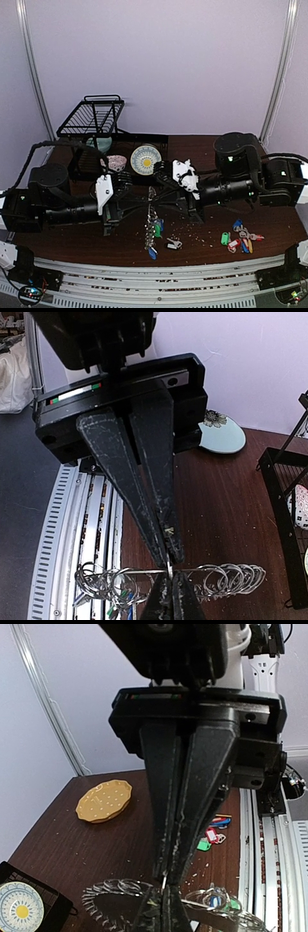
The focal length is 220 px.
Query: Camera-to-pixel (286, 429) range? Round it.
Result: 77 centimeters
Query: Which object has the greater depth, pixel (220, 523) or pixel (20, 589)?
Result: pixel (220, 523)
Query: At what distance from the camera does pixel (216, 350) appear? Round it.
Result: 57 centimeters
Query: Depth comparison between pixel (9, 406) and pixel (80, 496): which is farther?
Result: pixel (9, 406)
